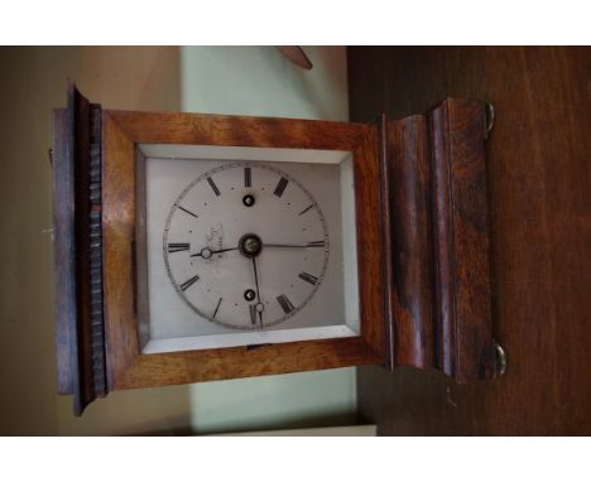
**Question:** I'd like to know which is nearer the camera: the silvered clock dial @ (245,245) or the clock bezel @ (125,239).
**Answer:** the clock bezel

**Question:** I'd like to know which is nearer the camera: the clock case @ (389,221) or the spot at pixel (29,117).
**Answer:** the clock case @ (389,221)

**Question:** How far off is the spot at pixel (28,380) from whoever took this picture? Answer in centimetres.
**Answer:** 35.6 cm

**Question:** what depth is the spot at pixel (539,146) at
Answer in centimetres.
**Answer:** 24.1 cm

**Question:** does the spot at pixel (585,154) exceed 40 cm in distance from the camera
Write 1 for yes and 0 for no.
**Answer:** 0

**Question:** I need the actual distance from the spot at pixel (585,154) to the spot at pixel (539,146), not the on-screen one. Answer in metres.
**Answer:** 0.022 m

